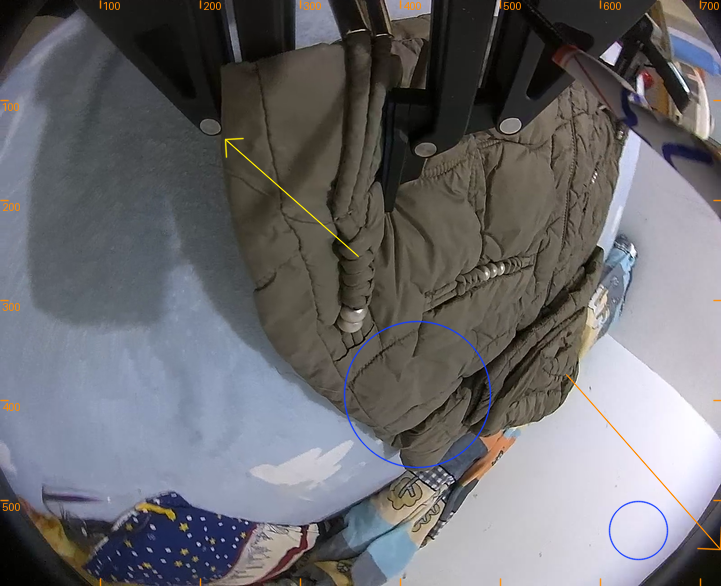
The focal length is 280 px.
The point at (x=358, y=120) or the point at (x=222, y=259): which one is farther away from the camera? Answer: The point at (x=222, y=259).
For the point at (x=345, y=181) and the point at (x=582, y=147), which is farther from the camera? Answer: The point at (x=582, y=147).
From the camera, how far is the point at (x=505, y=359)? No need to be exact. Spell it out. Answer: Eleven inches.
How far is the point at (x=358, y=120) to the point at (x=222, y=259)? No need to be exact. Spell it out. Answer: Three inches.
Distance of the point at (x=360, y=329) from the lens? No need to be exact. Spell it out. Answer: Five inches.
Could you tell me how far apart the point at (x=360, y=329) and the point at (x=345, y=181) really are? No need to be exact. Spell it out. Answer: Three inches.
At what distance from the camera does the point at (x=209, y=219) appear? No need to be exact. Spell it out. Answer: Four inches.
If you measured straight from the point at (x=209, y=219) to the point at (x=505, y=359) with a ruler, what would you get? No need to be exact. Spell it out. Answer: Thirteen inches.
